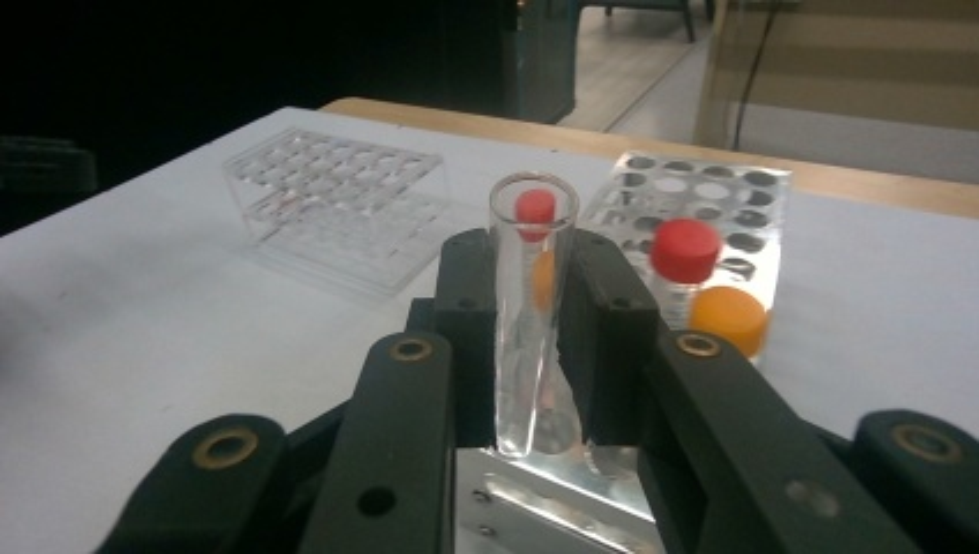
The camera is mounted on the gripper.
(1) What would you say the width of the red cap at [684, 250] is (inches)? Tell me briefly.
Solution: About 0.8 inches.
